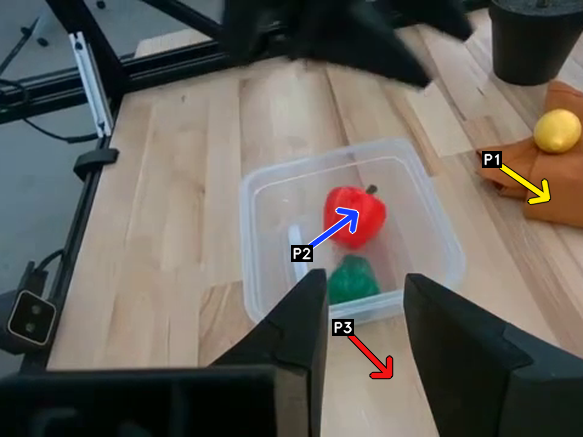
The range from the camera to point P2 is 0.353 metres.
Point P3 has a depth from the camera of 0.308 metres.
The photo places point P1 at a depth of 0.349 metres.
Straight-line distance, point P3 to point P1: 0.221 metres.
